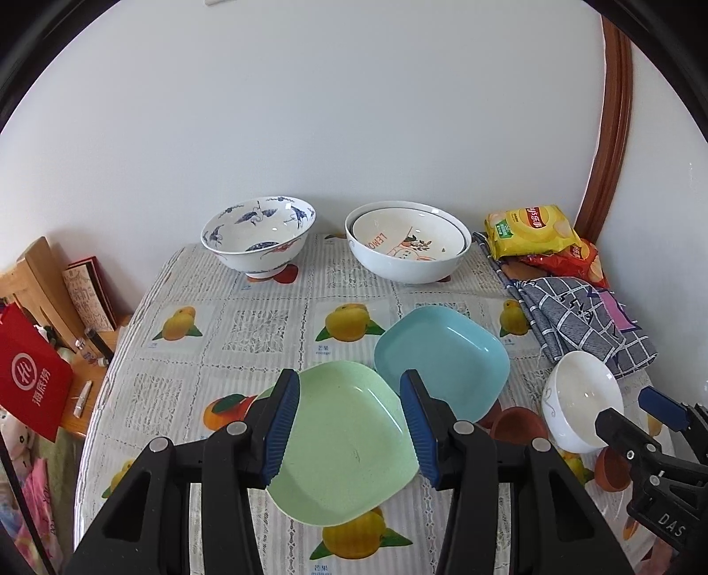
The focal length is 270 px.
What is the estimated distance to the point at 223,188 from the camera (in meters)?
0.440

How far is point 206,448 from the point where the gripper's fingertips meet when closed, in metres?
0.079

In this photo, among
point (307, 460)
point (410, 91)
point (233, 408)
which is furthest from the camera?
point (410, 91)

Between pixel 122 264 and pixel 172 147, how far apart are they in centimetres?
34.3

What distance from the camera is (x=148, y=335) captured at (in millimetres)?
325

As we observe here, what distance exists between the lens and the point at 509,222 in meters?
0.418

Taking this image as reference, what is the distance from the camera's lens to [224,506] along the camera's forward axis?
45mm

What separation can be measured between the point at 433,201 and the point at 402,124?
0.165 m

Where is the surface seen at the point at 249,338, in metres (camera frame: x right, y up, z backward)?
(-0.127, -0.038, -0.329)

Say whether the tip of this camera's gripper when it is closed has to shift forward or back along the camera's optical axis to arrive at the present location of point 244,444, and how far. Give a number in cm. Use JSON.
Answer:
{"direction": "back", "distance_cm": 6.0}

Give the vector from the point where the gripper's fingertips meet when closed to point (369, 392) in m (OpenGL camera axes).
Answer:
(0.020, -0.048, -0.129)

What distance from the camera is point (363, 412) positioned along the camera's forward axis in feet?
0.830

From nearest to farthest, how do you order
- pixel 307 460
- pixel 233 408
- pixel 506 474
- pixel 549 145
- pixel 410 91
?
pixel 506 474 < pixel 307 460 < pixel 233 408 < pixel 410 91 < pixel 549 145

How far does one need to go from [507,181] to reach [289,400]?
586 millimetres

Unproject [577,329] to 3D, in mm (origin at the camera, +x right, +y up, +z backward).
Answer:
(292, -28, -257)

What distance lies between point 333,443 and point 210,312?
255mm

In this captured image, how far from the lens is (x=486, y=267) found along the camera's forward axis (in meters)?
0.443

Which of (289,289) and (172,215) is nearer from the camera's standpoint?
(289,289)

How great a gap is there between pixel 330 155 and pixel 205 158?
0.234 metres

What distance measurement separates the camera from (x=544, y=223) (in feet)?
1.250

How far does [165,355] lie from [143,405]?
78 mm

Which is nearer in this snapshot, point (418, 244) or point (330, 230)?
point (418, 244)

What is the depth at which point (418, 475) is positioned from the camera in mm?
215

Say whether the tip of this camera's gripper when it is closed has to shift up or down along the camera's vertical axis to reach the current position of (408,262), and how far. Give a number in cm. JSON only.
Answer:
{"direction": "up", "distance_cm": 9.1}

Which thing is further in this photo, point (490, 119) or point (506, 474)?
point (490, 119)

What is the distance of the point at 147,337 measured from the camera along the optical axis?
0.322m

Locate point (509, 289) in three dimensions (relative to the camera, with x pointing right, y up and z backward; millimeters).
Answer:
(264, 31, -395)
